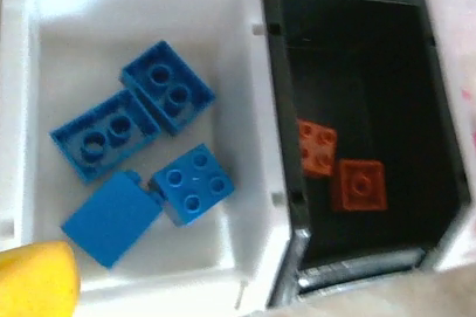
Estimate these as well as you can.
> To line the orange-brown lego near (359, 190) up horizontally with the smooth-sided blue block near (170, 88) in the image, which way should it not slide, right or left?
right
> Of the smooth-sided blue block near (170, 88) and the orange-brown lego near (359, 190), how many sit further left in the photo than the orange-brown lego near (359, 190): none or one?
one
